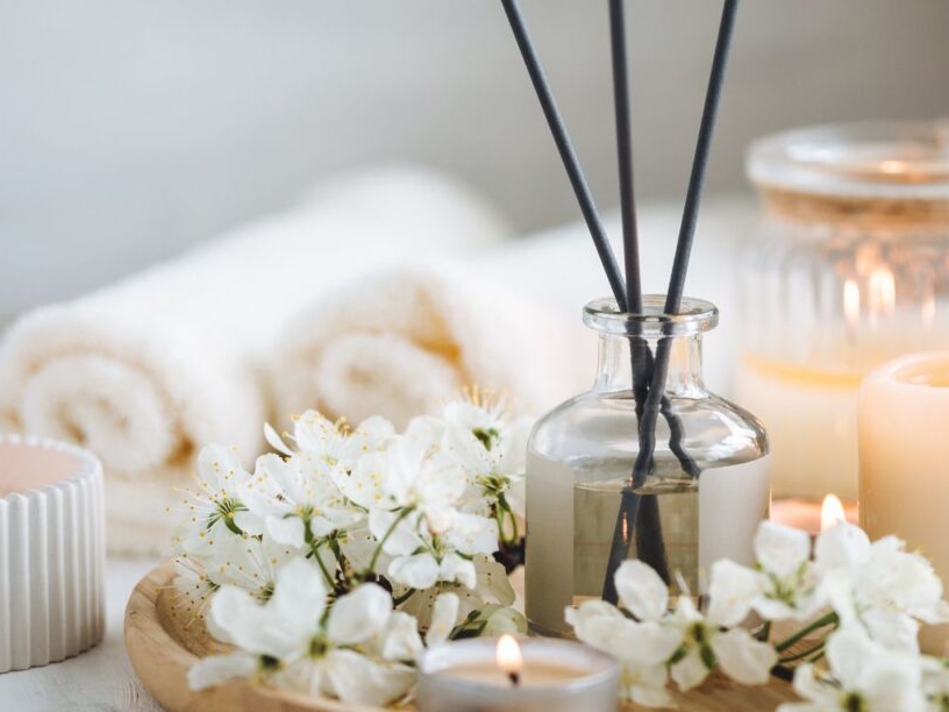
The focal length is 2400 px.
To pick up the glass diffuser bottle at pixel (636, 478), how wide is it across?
around 6.0 cm

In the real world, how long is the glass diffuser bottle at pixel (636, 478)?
around 8.8 cm

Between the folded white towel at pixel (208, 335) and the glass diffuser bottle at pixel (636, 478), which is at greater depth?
the folded white towel

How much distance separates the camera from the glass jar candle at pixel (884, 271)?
around 81.3 cm

